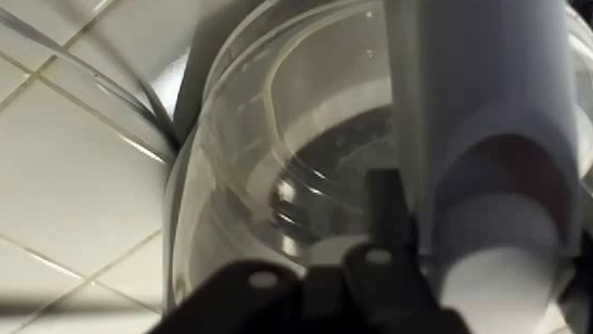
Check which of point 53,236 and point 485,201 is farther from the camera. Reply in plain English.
Point 53,236 sits farther back.

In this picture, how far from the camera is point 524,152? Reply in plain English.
About 134 mm.

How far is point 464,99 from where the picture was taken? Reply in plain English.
Approximately 134 mm.

